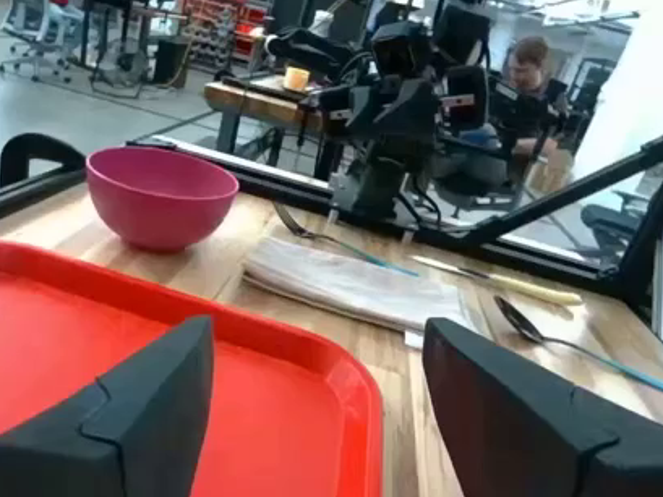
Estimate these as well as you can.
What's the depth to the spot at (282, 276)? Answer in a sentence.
I'd estimate 522 mm.
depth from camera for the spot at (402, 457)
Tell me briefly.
About 352 mm from the camera.
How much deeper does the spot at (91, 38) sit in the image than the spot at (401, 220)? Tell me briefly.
by 4124 mm
